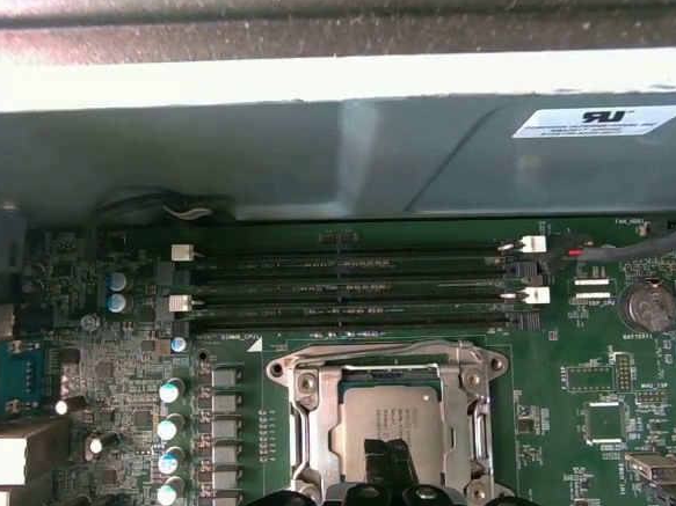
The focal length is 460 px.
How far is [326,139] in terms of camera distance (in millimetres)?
115

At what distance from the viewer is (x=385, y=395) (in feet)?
0.62

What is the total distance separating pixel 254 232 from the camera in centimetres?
20.2

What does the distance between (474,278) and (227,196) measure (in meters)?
0.11

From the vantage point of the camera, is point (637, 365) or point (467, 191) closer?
point (467, 191)

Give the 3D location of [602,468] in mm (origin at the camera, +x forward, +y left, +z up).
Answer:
(196, -112, -91)

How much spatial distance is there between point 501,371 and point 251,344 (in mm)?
108

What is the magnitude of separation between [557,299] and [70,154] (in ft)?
0.63

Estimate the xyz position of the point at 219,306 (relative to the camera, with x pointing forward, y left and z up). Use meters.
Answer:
(0.197, 0.051, -0.023)

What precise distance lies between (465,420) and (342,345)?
0.06 metres

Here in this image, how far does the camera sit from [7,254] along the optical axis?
158 mm

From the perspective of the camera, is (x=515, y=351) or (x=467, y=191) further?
(x=515, y=351)

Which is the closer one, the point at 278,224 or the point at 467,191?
the point at 467,191

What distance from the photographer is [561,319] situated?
0.20 m

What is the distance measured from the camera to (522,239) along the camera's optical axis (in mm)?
189

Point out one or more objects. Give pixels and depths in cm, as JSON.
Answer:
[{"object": "cpu cover", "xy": [310, 427], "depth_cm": 19.0}, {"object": "green motherboard", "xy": [582, 432], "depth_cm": 19.7}, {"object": "case wall", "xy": [305, 154], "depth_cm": 12.7}, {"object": "thin lever rod", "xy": [414, 346], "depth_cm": 19.6}]

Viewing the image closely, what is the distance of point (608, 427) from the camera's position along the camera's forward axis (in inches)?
7.76

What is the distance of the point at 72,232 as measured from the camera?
0.661ft
